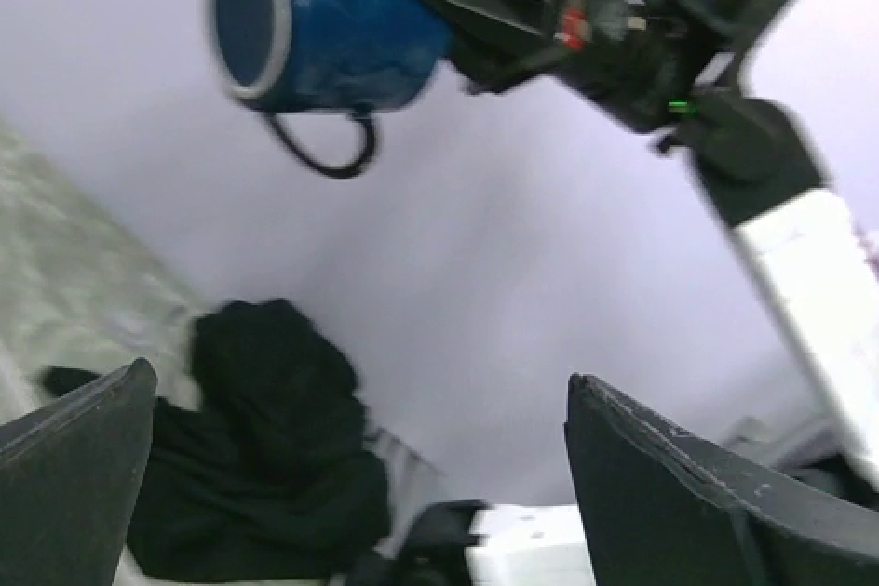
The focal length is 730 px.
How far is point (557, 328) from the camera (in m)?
0.777
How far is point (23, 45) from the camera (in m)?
0.760
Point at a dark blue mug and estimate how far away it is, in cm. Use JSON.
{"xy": [311, 19], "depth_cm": 29.7}
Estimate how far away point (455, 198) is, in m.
0.743
